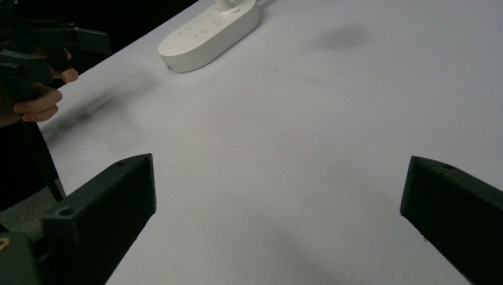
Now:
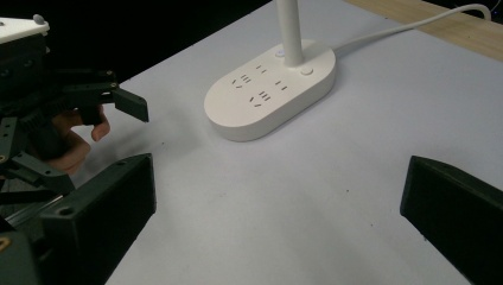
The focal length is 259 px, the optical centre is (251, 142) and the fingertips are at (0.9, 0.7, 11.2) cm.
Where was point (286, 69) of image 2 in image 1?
[220, 14]
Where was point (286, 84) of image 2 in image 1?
[221, 21]
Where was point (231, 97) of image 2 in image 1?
[179, 39]
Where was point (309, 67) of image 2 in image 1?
[236, 8]
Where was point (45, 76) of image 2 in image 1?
[14, 17]
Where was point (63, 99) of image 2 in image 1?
[33, 37]
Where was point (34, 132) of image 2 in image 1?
[8, 75]
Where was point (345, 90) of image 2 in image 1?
[271, 22]
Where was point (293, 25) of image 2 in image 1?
out of view
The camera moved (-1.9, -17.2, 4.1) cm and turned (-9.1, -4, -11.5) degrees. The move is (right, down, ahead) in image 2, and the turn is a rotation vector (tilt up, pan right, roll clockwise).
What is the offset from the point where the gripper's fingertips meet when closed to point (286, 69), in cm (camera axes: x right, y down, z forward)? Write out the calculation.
In image 1: (220, 14)
Lens distortion: small
Corrected for the turn = (220, 14) rotated by (9.1, 4, 11.5) degrees = (269, -44)
Disparity in y = -44 - 69 = -113 px
Pixels from centre = -44 - 142 = -186 px
Depth = (focal length * move down - pixels from centre * move ahead) / disparity = (259 * (-17.2) - (-186) * 4.1) / (-113) = (-4454.8 - (-762.6)) / (-113) = -3692.2 / (-113) = 32.7 cm
Right of the camera = (x - centre x) * depth / focal length = (286 - 251) * 32.7 / 259 = 4.4 cm
Down from the camera = (y - centre y) * depth / focal length = (69 - 142) * 32.7 / 259 = -9.2 cm
Offset = (right, down, depth) - fingertips = (4.4, -9.2, 32.7) - (0.9, 0.7, 11.2) = (3.5, -9.9, 21.5) cm
Would closing now pinch that exact spot? no
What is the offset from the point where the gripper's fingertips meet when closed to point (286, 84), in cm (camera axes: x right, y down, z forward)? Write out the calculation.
In image 1: (221, 21)
Lens distortion: small
Corrected for the turn = (221, 21) rotated by (9.1, 4, 11.5) degrees = (268, -35)
Disparity in y = -35 - 84 = -119 px
Pixels from centre = -35 - 142 = -177 px
Depth = (focal length * move down - pixels from centre * move ahead) / disparity = (259 * (-17.2) - (-177) * 4.1) / (-119) = (-4454.8 - (-725.7)) / (-119) = -3729.1 / (-119) = 31.3 cm
Right of the camera = (x - centre x) * depth / focal length = (286 - 251) * 31.3 / 259 = 4.2 cm
Down from the camera = (y - centre y) * depth / focal length = (84 - 142) * 31.3 / 259 = -7.0 cm
Offset = (right, down, depth) - fingertips = (4.2, -7.0, 31.3) - (0.9, 0.7, 11.2) = (3.3, -7.7, 20.1) cm
Would closing now pinch that exact spot? no
